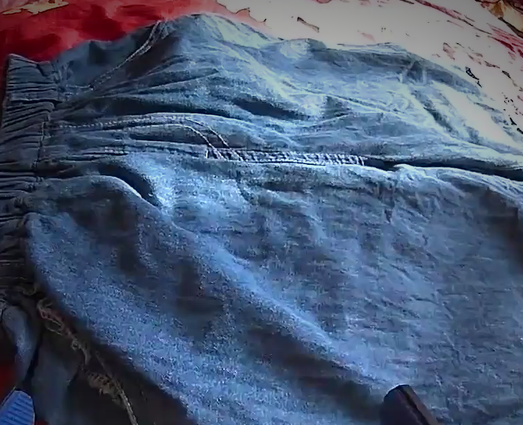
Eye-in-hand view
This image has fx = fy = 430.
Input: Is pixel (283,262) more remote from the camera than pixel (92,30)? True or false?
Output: false
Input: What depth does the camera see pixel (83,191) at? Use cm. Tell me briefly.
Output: That's 17.7 centimeters.
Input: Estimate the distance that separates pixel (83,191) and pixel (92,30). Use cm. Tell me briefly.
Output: Best guess: 22.4 centimeters.
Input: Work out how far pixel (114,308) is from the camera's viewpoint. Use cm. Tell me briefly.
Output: Pixel (114,308) sits about 14.8 centimeters away.
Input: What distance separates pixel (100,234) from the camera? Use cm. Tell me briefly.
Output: 16.7 centimeters, roughly.
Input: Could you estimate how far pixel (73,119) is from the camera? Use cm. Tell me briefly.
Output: It's about 21.8 centimeters away.
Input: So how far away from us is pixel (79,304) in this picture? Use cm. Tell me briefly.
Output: It's 14.3 centimeters away.
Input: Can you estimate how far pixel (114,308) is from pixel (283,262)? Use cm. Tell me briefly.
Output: Somewhere around 7.8 centimeters.
